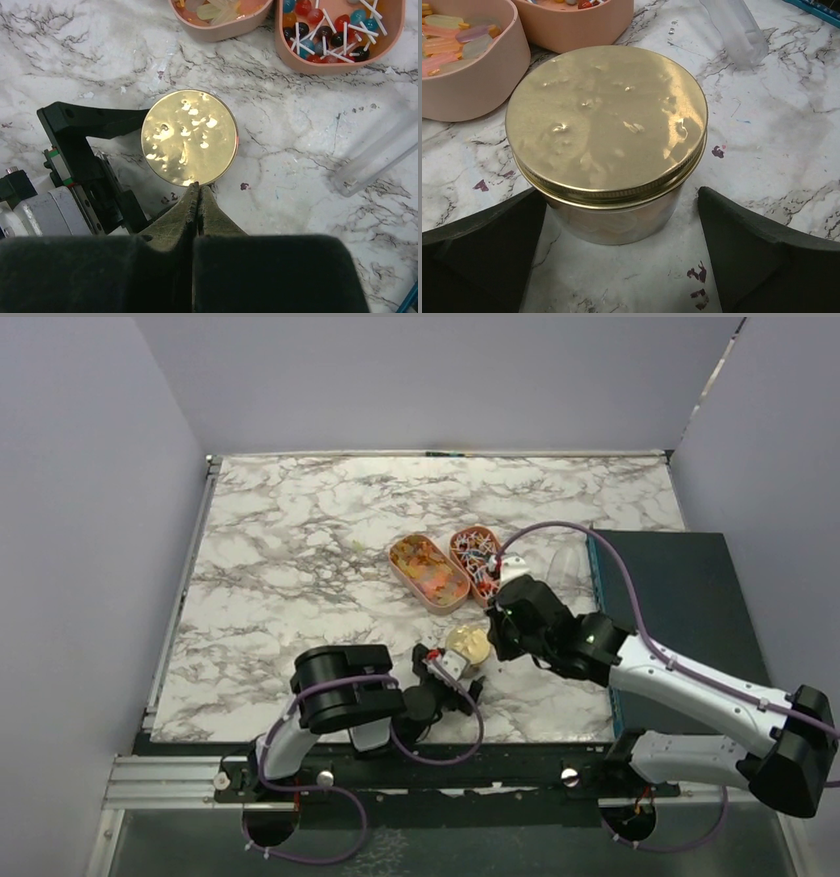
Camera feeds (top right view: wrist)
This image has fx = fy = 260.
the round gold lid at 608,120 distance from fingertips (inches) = 2.4
